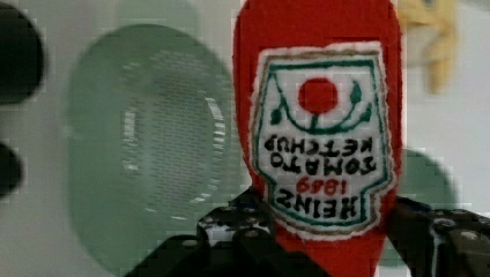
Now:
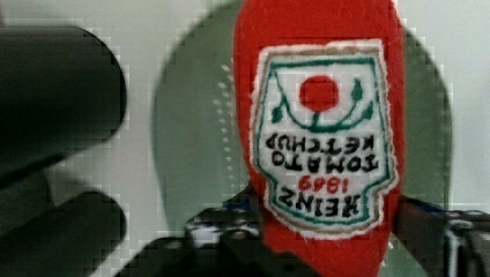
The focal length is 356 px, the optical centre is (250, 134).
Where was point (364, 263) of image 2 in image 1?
moved
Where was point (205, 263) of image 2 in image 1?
on the gripper
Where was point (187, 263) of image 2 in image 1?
on the gripper
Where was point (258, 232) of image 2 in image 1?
on the gripper
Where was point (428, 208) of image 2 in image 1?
on the gripper
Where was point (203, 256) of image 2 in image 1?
on the gripper
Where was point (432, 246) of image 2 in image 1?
on the gripper
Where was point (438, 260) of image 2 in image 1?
on the gripper
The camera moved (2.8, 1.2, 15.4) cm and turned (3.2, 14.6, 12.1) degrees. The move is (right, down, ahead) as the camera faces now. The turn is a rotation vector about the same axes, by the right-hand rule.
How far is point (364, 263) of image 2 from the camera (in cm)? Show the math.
Same point in image 1: it moved, so can't triangulate
Estimated depth ≈ 13.7 cm
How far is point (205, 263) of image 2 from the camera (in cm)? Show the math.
Same point in image 1: it moves with the camera, so can't triangulate
Estimated depth ≈ 10.3 cm
